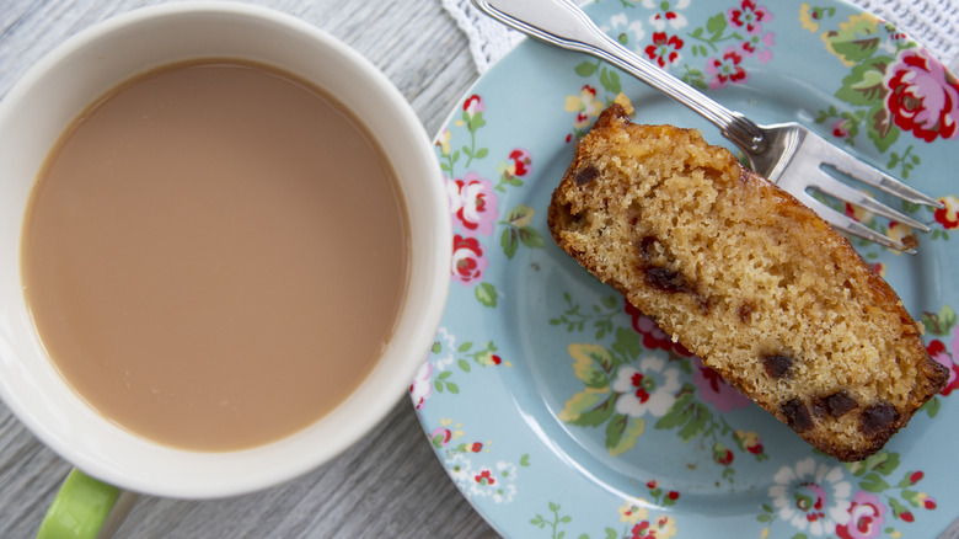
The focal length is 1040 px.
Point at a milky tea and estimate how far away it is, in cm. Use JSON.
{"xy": [217, 255], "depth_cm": 19.7}
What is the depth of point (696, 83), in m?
0.243
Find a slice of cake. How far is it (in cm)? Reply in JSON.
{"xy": [744, 281], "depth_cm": 22.9}
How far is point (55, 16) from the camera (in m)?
0.244
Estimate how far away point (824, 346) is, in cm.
23.0
